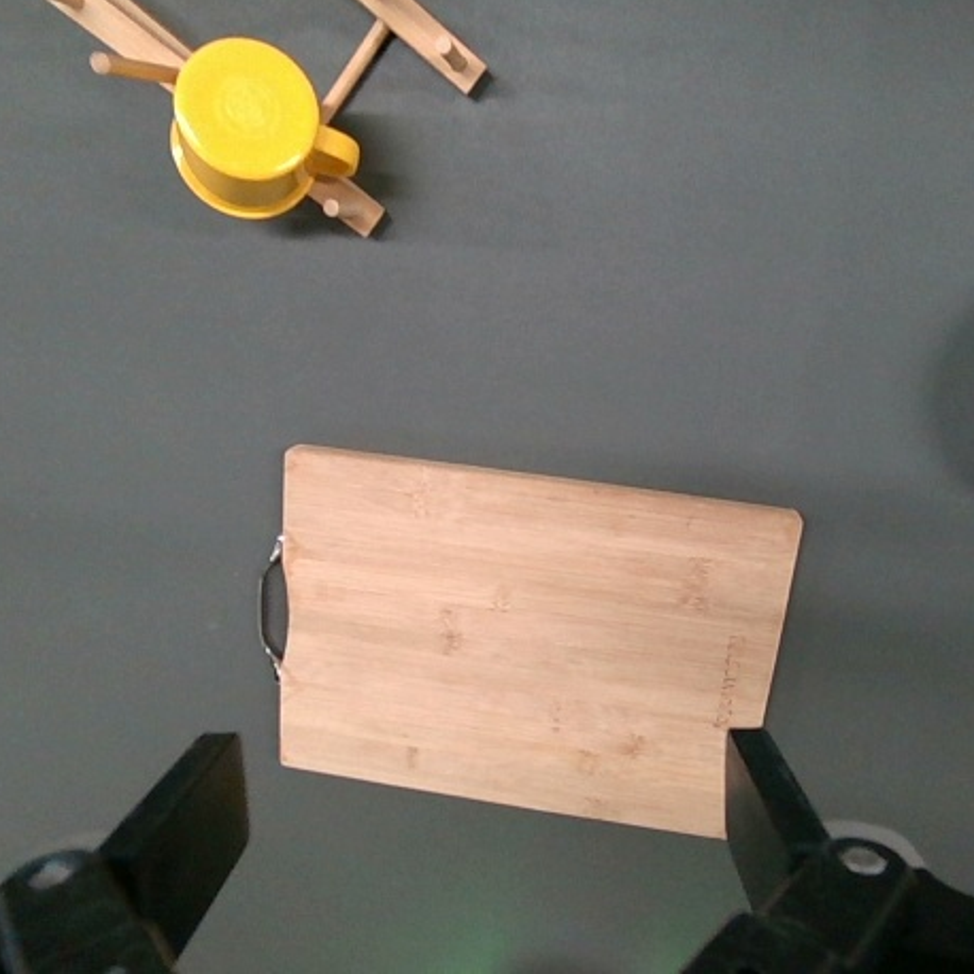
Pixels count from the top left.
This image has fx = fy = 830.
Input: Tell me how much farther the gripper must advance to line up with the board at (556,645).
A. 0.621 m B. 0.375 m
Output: B
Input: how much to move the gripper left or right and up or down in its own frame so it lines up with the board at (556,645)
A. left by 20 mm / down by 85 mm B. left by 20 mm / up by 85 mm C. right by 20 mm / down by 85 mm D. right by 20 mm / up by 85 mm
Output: C
